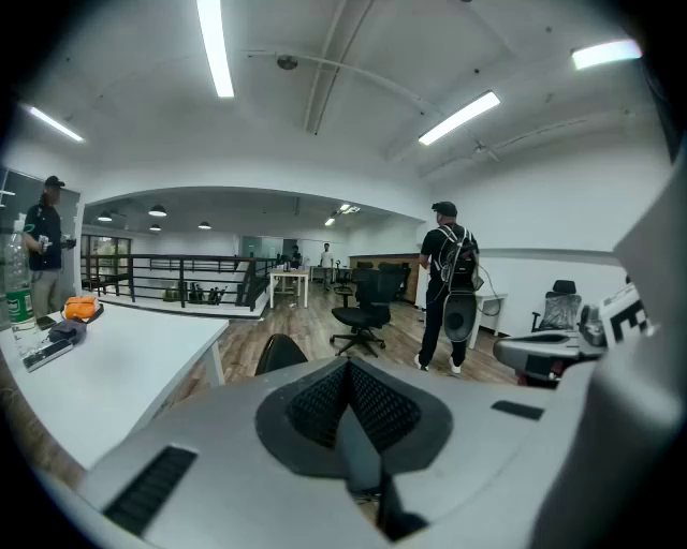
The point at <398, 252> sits 4.73 m from the camera.
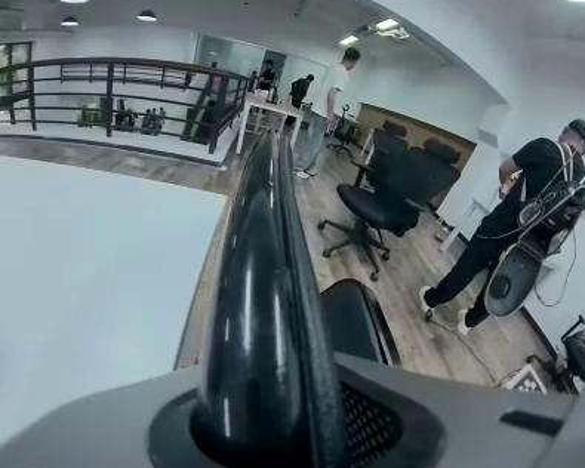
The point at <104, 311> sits 0.20 m from the camera.
